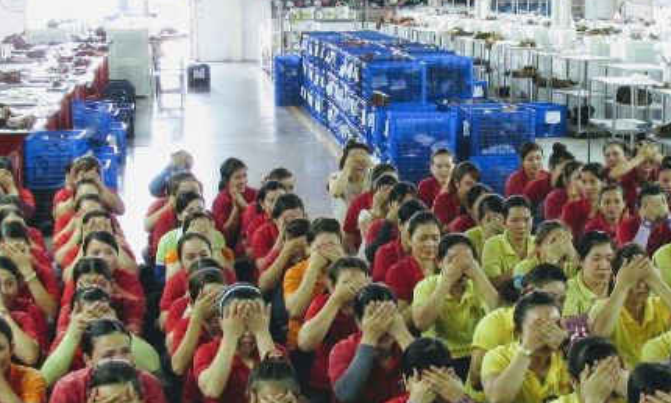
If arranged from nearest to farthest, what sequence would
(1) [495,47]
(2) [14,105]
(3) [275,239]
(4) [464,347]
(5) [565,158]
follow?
(4) [464,347] < (3) [275,239] < (5) [565,158] < (2) [14,105] < (1) [495,47]

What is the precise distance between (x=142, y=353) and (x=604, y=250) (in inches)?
88.0

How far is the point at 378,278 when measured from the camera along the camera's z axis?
6.67 m

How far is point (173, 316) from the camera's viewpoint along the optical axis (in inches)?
235

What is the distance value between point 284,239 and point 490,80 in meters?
12.7

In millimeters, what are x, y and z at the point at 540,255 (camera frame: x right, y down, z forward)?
(1082, 284, 6374)

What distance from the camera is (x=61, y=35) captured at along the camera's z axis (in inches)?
952

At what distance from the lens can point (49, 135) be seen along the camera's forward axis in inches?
449

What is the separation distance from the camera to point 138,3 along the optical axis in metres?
31.4

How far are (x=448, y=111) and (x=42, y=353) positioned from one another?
729 centimetres

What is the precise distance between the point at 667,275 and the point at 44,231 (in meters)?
6.61

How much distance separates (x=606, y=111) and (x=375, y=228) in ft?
30.5

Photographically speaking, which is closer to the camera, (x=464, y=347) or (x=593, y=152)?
(x=464, y=347)

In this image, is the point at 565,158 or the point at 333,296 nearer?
the point at 333,296

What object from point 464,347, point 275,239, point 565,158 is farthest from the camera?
point 565,158

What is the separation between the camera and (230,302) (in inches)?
190

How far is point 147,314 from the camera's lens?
7.18 meters

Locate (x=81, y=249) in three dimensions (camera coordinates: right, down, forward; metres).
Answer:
(-1.42, 0.27, 6.92)

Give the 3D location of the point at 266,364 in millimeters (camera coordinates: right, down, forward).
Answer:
(-237, 560, 4189)

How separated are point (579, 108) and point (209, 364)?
38.5 ft

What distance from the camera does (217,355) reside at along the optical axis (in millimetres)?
4922

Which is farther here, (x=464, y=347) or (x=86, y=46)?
(x=86, y=46)

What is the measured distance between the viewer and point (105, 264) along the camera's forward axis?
236 inches
